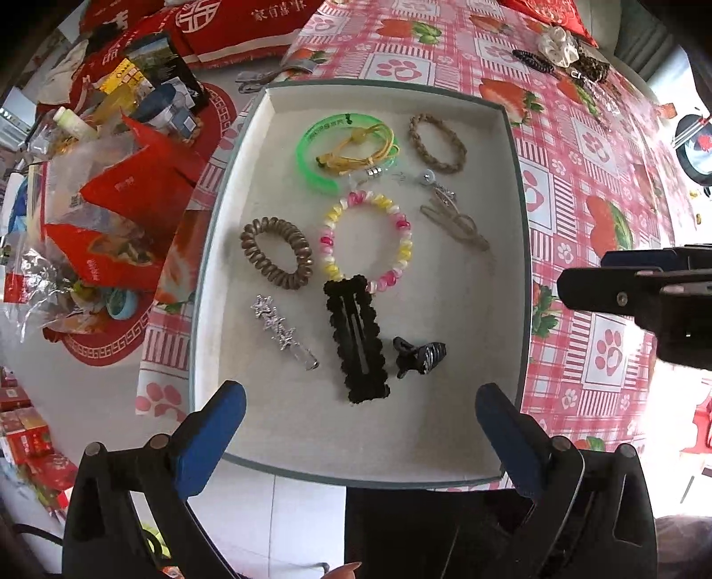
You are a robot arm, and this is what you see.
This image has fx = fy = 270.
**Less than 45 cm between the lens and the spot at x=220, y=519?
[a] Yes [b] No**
b

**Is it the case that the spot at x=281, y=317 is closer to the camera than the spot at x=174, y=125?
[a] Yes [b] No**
a

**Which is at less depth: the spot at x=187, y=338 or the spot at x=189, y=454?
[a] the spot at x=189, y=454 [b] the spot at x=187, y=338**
a

